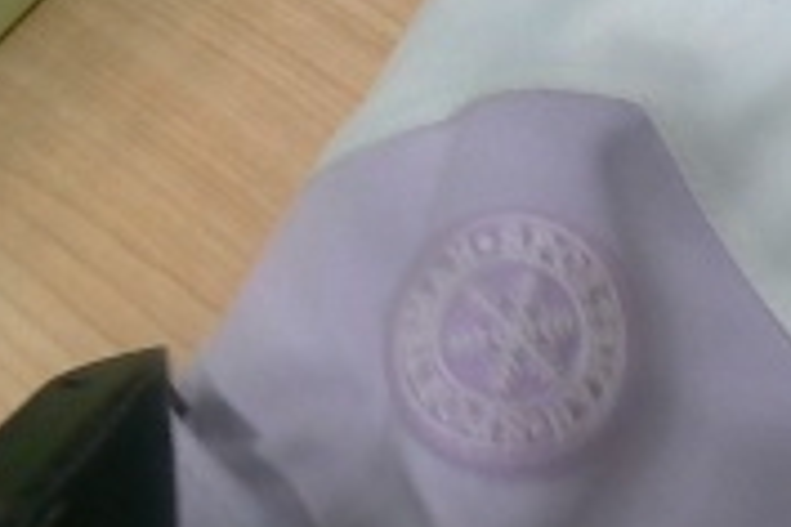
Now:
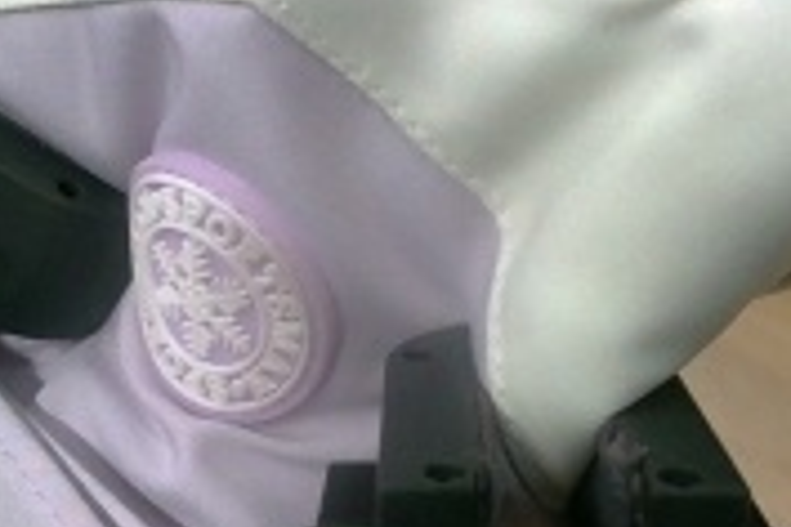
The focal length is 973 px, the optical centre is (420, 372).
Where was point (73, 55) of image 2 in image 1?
moved
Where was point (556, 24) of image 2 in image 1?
moved
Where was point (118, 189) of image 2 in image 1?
moved
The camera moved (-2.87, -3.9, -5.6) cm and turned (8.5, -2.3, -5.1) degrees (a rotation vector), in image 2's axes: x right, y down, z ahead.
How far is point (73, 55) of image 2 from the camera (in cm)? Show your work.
Same point in image 1: it moved, so can't triangulate
Estimated depth ≈ 9.4 cm
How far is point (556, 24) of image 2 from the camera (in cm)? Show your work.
Same point in image 1: it moved, so can't triangulate
Estimated depth ≈ 7.7 cm
